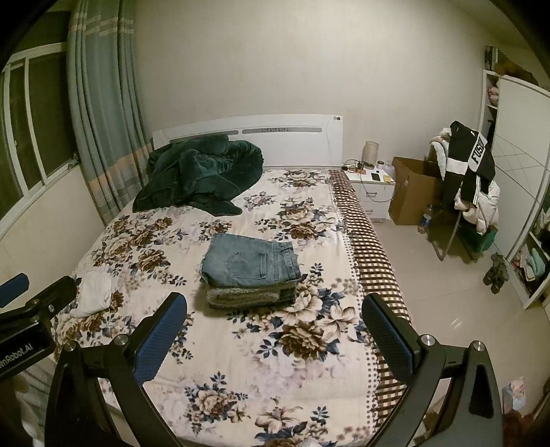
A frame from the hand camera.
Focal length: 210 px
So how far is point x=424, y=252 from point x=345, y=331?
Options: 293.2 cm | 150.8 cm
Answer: 150.8 cm
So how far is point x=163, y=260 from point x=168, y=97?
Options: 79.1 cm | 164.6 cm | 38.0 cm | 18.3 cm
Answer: 164.6 cm
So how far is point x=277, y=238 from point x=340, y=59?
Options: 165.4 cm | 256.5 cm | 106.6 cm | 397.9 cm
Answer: 165.4 cm
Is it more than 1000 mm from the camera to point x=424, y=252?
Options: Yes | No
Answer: Yes
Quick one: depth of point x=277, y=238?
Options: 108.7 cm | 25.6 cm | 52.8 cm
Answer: 108.7 cm
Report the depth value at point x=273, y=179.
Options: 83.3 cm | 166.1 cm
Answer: 166.1 cm
